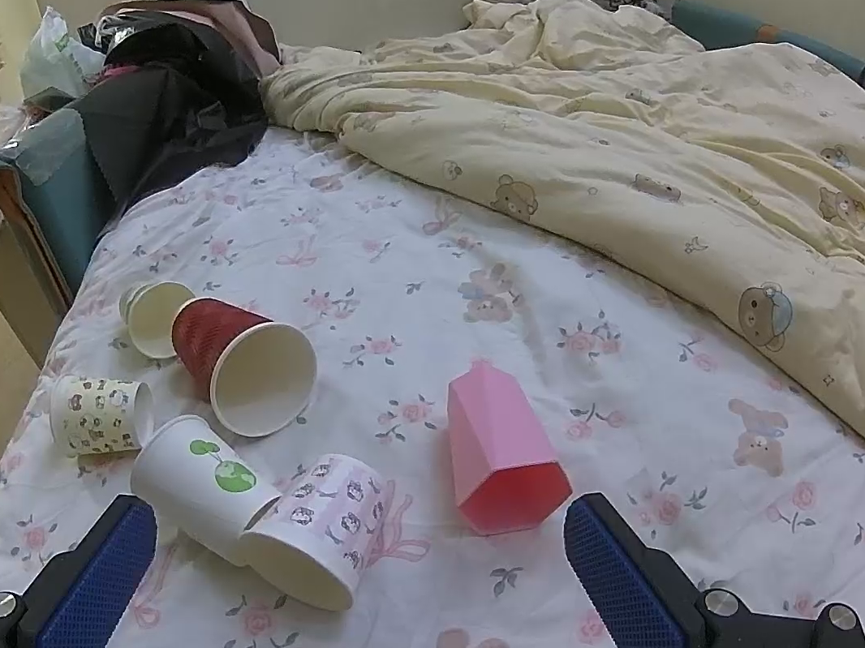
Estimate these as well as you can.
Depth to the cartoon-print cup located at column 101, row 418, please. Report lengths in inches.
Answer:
13.1 inches
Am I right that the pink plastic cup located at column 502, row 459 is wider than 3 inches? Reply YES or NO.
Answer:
NO
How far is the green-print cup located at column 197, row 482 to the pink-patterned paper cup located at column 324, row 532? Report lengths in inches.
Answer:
3.2 inches
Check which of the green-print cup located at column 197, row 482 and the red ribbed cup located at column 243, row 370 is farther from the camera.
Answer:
the red ribbed cup
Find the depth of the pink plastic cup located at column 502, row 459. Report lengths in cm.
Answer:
24.7 centimeters
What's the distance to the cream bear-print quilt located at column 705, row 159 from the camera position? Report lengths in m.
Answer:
0.445 meters
